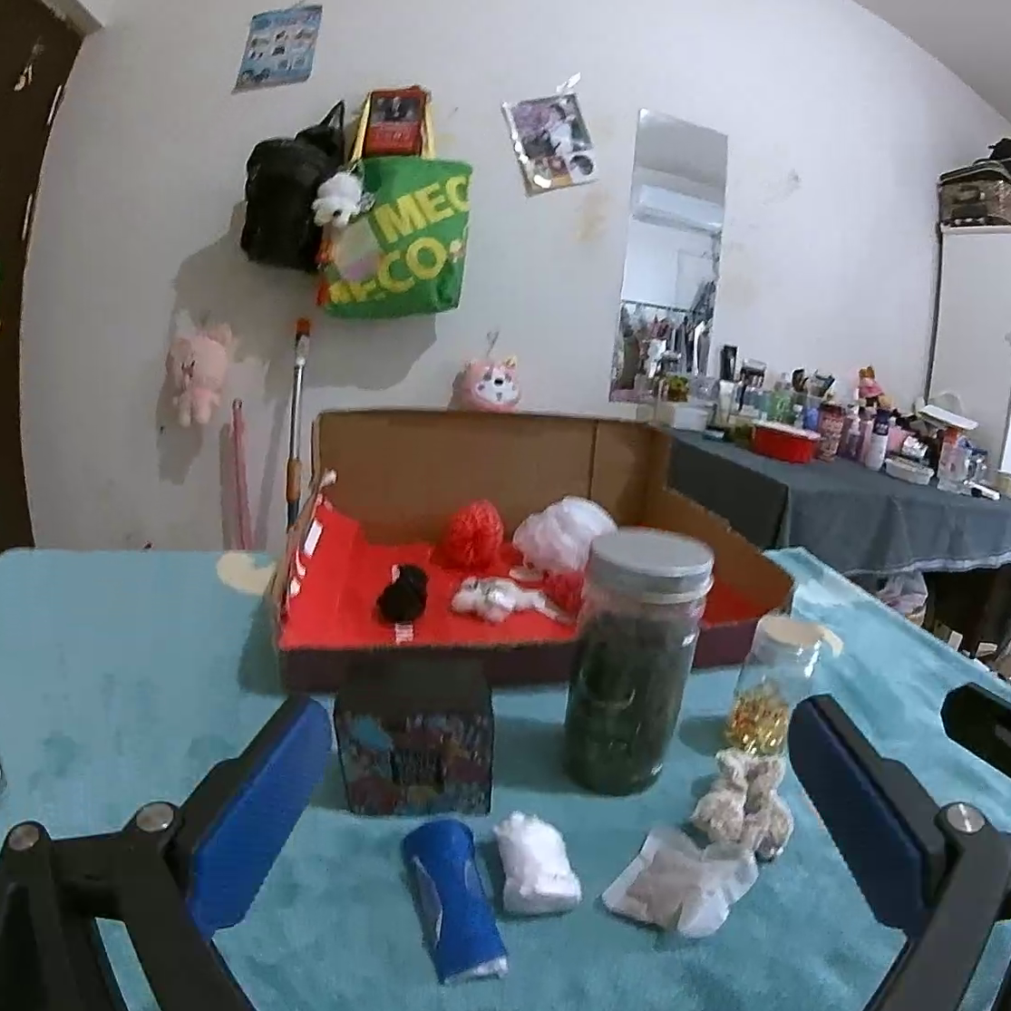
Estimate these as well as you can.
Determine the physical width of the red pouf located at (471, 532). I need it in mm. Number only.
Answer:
51
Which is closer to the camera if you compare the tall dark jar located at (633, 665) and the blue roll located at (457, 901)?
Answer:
blue roll
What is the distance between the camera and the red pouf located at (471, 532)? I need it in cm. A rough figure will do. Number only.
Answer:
49
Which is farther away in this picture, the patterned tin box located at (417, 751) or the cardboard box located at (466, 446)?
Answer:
cardboard box
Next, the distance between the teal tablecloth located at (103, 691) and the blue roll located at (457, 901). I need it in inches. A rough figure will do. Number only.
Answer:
11
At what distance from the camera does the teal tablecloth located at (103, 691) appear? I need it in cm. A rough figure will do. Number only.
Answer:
26
